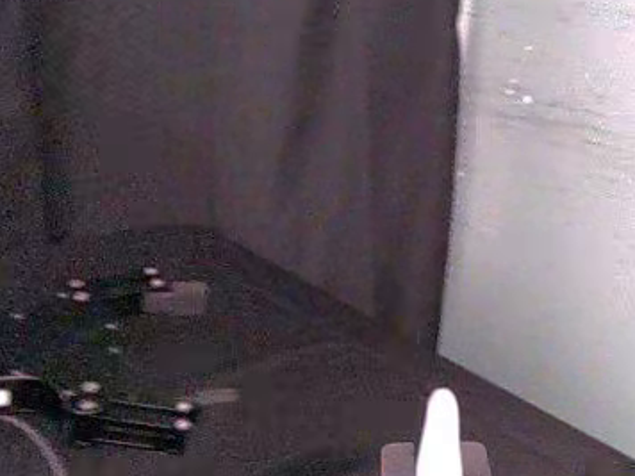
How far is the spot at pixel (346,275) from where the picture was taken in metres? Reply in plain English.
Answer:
From the viewpoint of this photo, the spot at pixel (346,275) is 0.962m away.
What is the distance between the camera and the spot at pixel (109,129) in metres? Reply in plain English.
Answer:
The camera is separated from the spot at pixel (109,129) by 0.798m.
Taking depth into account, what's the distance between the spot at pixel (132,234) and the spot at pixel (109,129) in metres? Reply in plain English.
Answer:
distance from the spot at pixel (132,234) to the spot at pixel (109,129) is roughly 0.127m
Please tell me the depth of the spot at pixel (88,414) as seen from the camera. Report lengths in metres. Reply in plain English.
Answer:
Measured from the camera, the spot at pixel (88,414) is 0.327m away.
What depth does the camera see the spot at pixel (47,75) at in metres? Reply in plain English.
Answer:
Relative to the camera, the spot at pixel (47,75) sits at a depth of 0.744m.
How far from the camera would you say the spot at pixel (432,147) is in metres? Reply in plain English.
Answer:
Relative to the camera, the spot at pixel (432,147) sits at a depth of 0.878m.
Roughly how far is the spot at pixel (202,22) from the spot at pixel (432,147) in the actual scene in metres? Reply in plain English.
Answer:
Straight-line distance, the spot at pixel (202,22) to the spot at pixel (432,147): 0.315m.
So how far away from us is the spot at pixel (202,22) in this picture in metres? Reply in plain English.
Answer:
Seen from the camera, the spot at pixel (202,22) lies at a depth of 0.790m.
